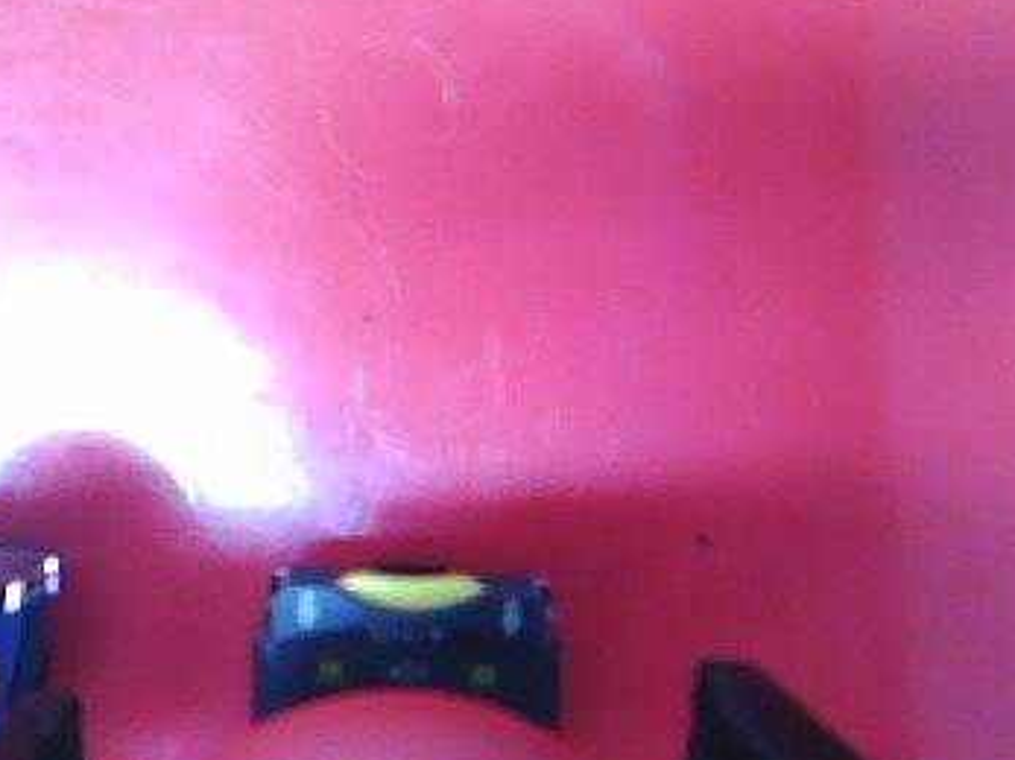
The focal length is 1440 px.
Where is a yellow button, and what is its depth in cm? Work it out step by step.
Position in the image: (381, 589)
Edge pixels: (343, 588), (477, 593)
Size in pixels = sqrt((477 - 343)**2 + (593 - 588)**2) = 134 px
Actual size ~ 1.4 cm
Distance from the camera = focal length * actual size / size in pixels = 1440 * 1.4 / 134 = 15.0 cm
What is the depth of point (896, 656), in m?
0.165
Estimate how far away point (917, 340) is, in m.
0.164
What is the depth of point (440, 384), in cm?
16.5
